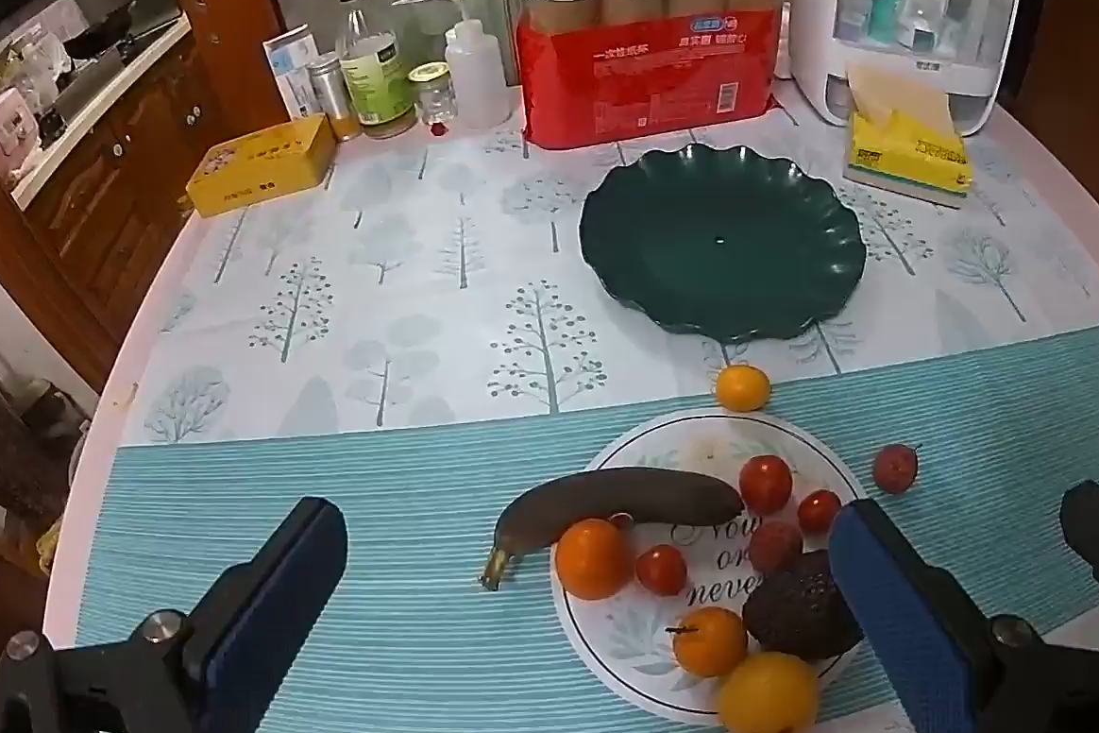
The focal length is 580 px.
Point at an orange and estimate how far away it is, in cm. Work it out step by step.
Position in the image: (592, 558)
Edge pixels: (554, 559), (631, 559)
Size in the image = 631 − 554 = 77 px
Physical size ≈ 4.1 cm
Depth = focal length × physical size / size in the image = 580 × 4.1 / 77 = 30.9 cm
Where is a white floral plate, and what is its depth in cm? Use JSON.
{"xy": [623, 639], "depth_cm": 29.5}
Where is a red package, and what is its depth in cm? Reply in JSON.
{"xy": [639, 34], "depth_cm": 49.3}
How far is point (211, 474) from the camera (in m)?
0.377
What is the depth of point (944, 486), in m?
0.328
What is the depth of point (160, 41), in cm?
133.2
